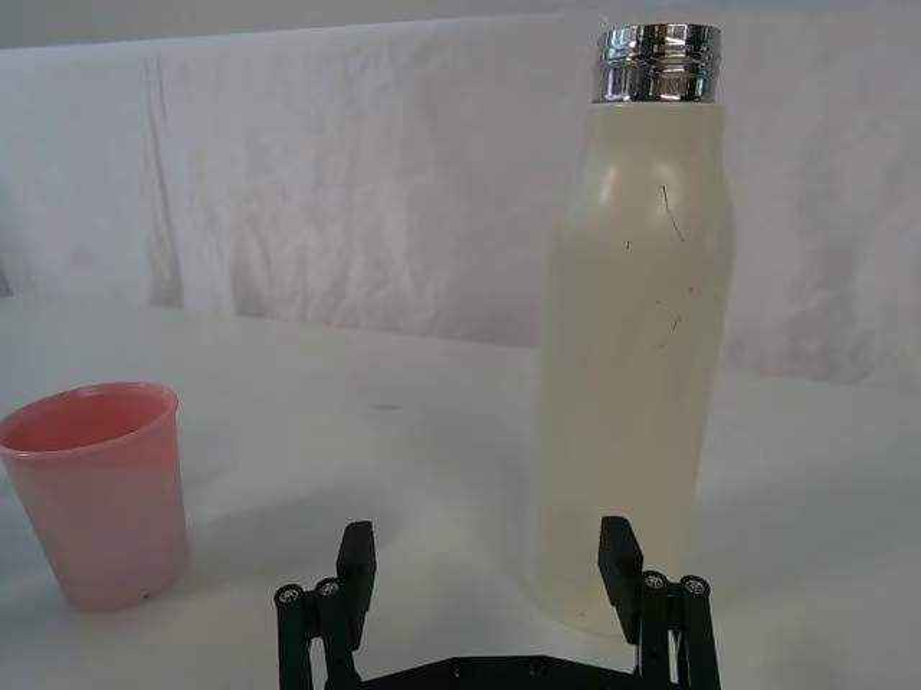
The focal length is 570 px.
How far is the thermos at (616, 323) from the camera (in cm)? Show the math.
Real size ≈ 5.9 cm
Edge pixels: (544, 312), (720, 340)
Size in pixels = √((720 − 544)² + (340 − 312)²) = 178 px
Distance = focal length × real size / size in pixels = 570 × 5.9 / 178 = 18.9 cm
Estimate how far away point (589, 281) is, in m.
0.18
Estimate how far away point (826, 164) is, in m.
0.48
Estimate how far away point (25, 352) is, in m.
0.57
